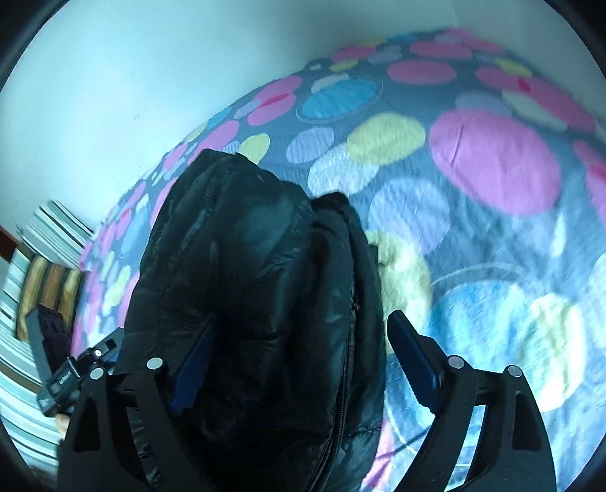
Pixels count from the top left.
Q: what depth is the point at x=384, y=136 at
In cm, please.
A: 23.9 cm, roughly.
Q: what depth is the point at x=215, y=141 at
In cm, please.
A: 46.2 cm, roughly.
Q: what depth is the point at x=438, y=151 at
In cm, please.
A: 19.6 cm, roughly.
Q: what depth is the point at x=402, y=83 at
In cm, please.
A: 28.2 cm, roughly.
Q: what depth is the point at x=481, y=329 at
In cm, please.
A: 11.4 cm, roughly.
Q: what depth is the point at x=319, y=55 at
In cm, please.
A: 48.1 cm, roughly.
